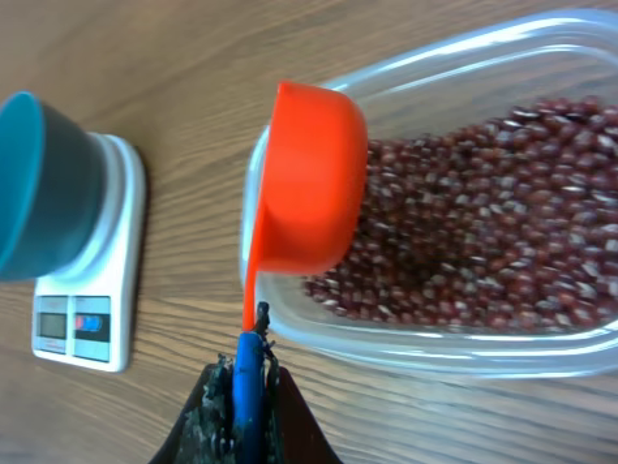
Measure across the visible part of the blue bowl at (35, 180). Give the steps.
Actual span ≈ 13.8 cm
Opposite edges: (4, 280), (61, 115)
Span in the image = sqrt((61 - 4)^2 + (280 - 115)^2) = 175 px
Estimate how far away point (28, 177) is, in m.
0.435
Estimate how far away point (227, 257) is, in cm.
31.1
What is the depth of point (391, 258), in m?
0.200
